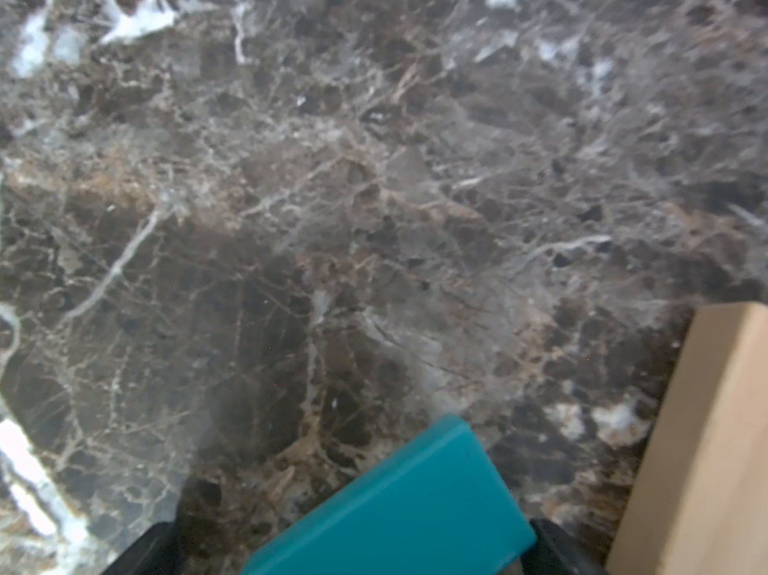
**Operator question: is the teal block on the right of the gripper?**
Yep

